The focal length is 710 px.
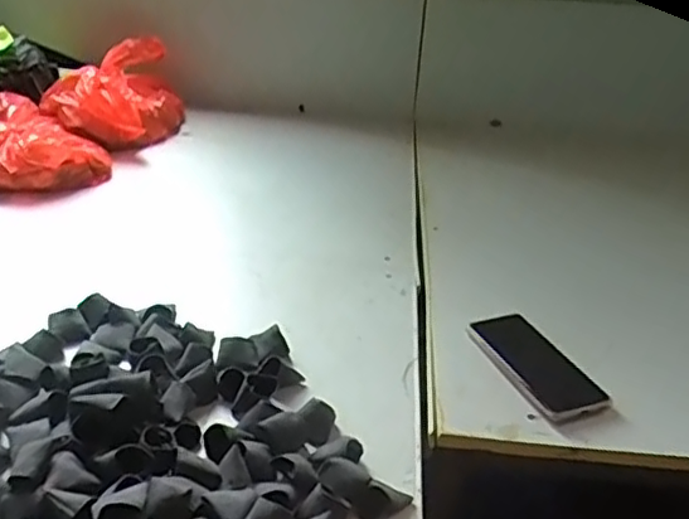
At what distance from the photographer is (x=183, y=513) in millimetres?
539

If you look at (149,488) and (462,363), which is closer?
(149,488)

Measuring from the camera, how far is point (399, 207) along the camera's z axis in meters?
1.005

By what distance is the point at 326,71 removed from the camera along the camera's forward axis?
1385 millimetres

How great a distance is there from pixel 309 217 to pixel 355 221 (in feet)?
0.206

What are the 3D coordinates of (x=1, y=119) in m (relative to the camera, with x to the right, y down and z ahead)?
(-0.523, -0.214, 1.088)

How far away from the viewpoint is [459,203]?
1002 mm

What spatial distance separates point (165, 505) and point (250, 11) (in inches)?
43.98

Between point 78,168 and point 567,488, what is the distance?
0.792m

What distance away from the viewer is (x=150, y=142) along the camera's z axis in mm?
1213

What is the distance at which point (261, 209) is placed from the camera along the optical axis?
97.6 cm

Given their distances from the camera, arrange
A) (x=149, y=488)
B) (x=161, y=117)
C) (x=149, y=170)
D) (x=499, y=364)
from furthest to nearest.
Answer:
1. (x=161, y=117)
2. (x=149, y=170)
3. (x=499, y=364)
4. (x=149, y=488)

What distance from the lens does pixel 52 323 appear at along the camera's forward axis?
0.748 metres

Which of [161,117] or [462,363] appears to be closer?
[462,363]

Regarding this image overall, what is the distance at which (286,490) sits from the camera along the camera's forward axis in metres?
0.574

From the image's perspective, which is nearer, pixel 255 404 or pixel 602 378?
pixel 255 404

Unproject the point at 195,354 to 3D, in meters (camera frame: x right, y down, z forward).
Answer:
(-0.149, 0.095, 0.715)

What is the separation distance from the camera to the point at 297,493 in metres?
0.590

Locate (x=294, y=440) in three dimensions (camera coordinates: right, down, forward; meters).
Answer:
(-0.045, 0.163, 0.643)

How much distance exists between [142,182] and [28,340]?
38.8 cm

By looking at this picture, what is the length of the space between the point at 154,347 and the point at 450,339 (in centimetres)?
30.3

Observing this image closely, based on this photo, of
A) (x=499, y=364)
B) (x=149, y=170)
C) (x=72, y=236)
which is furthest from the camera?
(x=149, y=170)

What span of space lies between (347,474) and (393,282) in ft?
1.062
